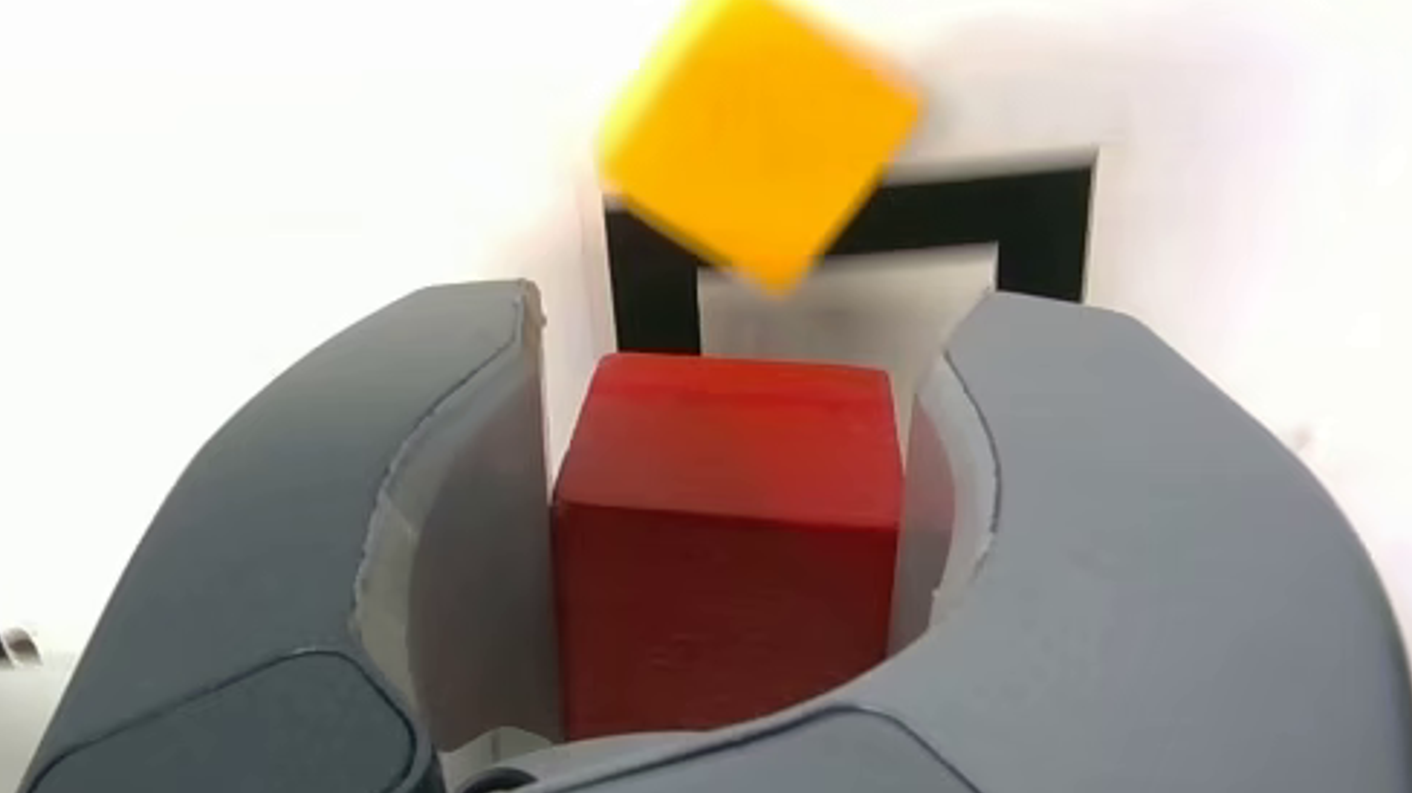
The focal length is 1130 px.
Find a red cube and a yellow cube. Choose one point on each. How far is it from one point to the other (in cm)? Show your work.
Red cube: pixel (724, 617), depth ≈ 12.9 cm
Yellow cube: pixel (756, 131), depth ≈ 18.6 cm
Difference in the image plane ≈ 7.0 cm
Depth difference = 18.6 − 12.9 = 5.7 cm
Straight-line distance = √(difference in the image plane² + depth difference²) = √(7.0² + 5.7²) = 9.0 cm
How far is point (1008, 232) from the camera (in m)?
0.229
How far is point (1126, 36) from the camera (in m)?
0.211
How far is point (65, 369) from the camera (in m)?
0.260
